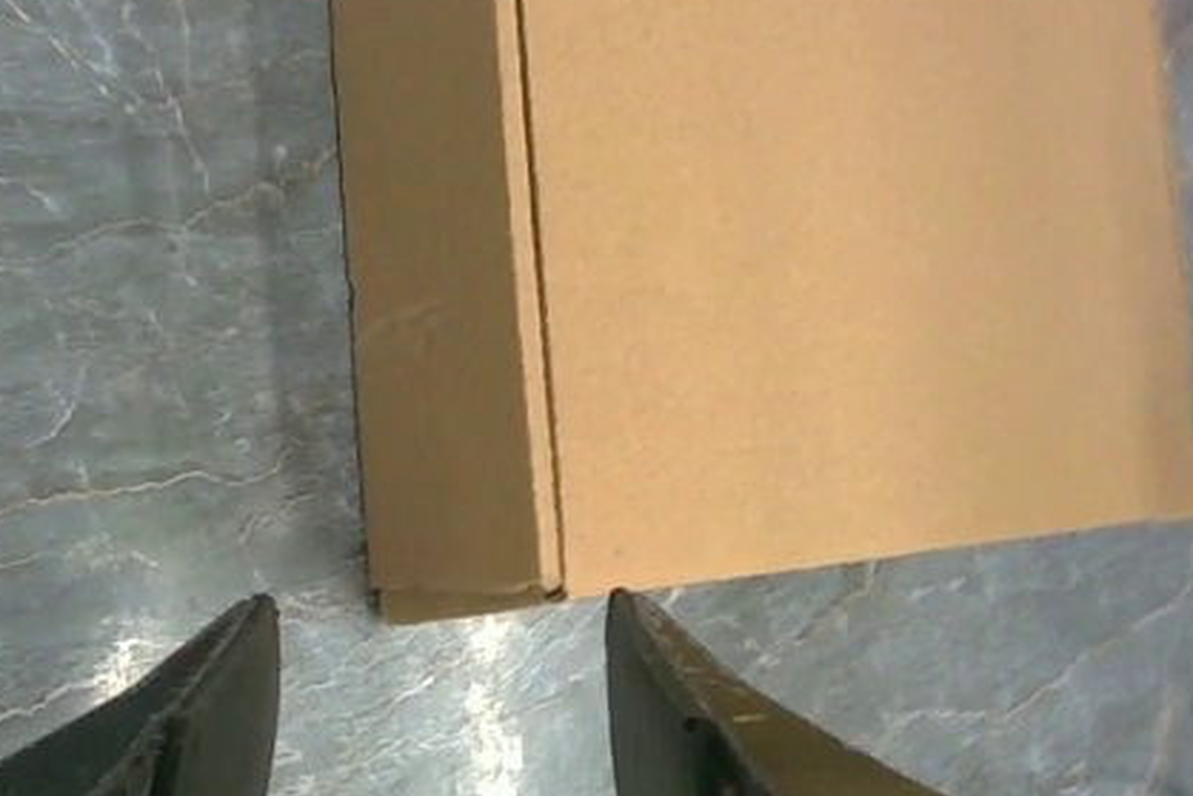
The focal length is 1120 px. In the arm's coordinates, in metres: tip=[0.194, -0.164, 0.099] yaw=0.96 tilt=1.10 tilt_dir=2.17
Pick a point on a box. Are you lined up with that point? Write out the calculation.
Box: pixel (763, 189)
Going straight down, the gripper lands at: (190, 620)
Gap right in the picture ≈ 0.095 m
Gap up in the picture ≈ 0.087 m
Picture right, in the arm's axes = (cos(yaw), sin(yaw)) = (cos(0.96), sin(0.96)) = (0.574, 0.819)
Picture up, in the arm's axes = (-sin(yaw), cos(yaw)) = (-0.819, 0.574)
Move = gap right × picture right + gap up × picture up = 0.095 × (0.574, 0.819) + 0.087 × (-0.819, 0.574) = (-0.017, 0.128) m
New position = tip + move = (0.194, -0.164) + (-0.017, 0.128) = (0.177, -0.036) m
Distance to move = √((-0.017)² + 0.128²) = 0.129 m
Lined up (within 0.02 m)? 0.129 ≥ 0.02, so no
